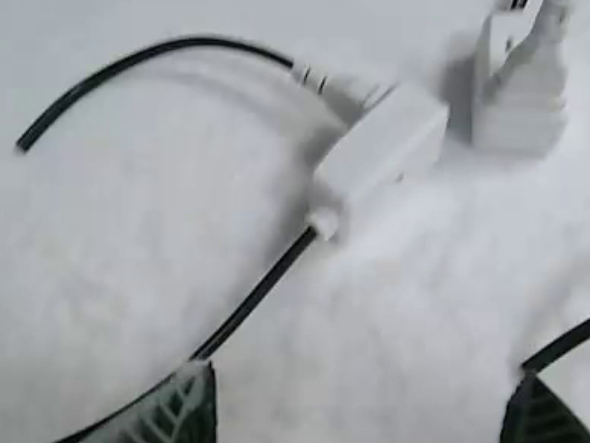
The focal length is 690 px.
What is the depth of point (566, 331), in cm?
18.6
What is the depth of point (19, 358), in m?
0.205
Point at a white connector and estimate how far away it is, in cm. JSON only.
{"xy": [520, 64], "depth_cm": 20.2}
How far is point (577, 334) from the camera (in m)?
0.183
